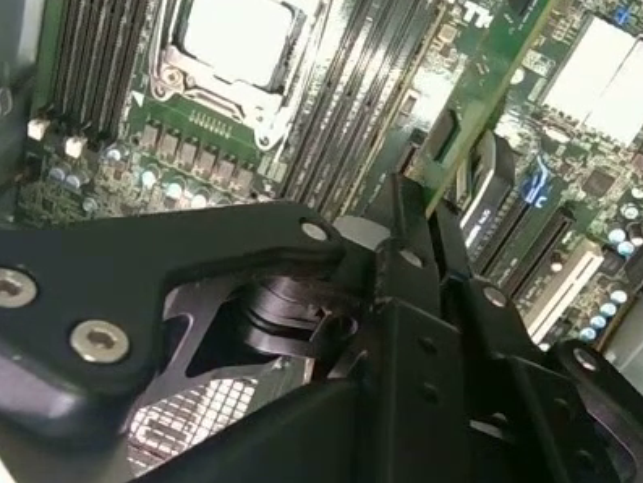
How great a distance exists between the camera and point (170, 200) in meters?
0.355

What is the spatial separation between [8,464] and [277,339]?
0.049 m

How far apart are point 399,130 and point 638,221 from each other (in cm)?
12.6

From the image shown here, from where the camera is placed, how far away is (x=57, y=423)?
69 mm

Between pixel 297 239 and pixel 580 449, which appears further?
pixel 297 239

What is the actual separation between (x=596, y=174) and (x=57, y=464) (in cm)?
28.2

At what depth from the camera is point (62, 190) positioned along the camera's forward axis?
1.204 ft

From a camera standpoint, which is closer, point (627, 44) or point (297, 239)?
point (297, 239)

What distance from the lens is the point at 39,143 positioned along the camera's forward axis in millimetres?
354

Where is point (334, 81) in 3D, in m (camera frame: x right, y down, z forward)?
(0.006, -0.074, 0.300)

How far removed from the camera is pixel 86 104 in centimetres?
33.2

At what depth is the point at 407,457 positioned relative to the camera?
0.070m

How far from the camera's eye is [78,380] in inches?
2.65

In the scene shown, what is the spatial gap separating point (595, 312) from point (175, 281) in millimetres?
292

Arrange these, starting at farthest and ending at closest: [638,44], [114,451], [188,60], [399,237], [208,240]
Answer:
[188,60]
[638,44]
[399,237]
[208,240]
[114,451]

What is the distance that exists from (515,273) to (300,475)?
279 mm

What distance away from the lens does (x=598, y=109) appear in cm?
27.3

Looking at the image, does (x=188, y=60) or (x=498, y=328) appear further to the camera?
(x=188, y=60)

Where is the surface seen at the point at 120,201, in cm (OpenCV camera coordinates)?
(-11.0, -2.2, 36.2)

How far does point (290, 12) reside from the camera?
11.22 inches

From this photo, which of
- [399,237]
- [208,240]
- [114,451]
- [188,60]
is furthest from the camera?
[188,60]

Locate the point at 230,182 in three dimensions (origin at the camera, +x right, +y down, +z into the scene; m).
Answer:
(-0.047, -0.031, 0.340)

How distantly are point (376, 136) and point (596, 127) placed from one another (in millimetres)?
101
